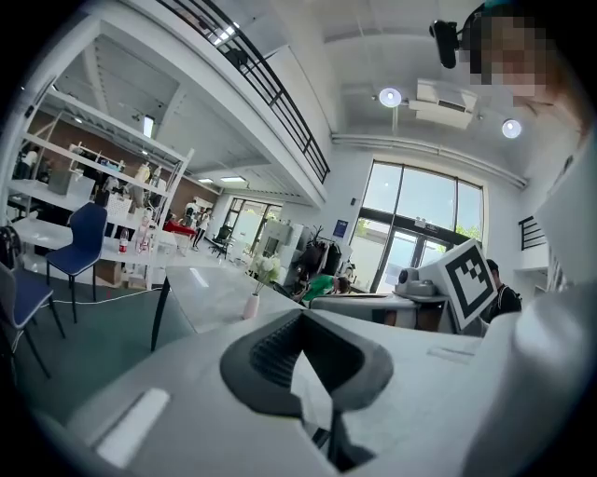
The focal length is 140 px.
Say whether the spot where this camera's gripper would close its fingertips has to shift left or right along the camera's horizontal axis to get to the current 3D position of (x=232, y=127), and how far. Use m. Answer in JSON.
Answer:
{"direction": "left", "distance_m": 1.181}

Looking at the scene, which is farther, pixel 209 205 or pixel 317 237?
pixel 209 205

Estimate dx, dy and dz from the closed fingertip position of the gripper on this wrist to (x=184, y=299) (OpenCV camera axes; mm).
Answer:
(-503, 195, 370)

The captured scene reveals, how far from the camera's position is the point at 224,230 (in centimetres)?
530.9

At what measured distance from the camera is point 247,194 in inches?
207.69

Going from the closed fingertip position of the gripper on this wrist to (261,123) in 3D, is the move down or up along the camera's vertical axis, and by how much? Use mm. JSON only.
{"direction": "up", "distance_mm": 1770}

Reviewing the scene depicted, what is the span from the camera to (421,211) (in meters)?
2.947

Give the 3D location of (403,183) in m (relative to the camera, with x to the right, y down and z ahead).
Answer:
(2.894, -1.649, 3.283)

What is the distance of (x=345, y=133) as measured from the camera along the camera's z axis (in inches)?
152.66

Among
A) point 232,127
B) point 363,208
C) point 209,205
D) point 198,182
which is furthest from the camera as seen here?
point 209,205

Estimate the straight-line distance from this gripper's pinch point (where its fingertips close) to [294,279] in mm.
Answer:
3748

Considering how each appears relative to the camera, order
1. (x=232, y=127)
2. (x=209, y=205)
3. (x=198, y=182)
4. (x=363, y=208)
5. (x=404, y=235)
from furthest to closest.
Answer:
(x=209, y=205), (x=198, y=182), (x=363, y=208), (x=404, y=235), (x=232, y=127)

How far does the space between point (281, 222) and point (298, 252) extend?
104.8 cm

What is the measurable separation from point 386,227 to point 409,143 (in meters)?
2.434

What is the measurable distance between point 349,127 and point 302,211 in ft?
10.869

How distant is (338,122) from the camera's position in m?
3.491

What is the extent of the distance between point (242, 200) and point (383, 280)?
578.4 centimetres

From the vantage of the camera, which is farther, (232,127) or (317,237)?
(317,237)

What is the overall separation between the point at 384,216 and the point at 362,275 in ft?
5.401

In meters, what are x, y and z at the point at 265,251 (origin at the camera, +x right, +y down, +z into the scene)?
(-0.988, 0.270, 3.949)

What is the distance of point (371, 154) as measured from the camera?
11.892ft

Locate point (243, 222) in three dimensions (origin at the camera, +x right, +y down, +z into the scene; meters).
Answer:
(-2.262, -0.786, 5.442)

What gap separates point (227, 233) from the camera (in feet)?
17.601

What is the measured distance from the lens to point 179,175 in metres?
1.149

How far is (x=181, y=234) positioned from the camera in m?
3.082

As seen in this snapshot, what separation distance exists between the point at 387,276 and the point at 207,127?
5.110 m

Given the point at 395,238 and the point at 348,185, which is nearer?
the point at 395,238
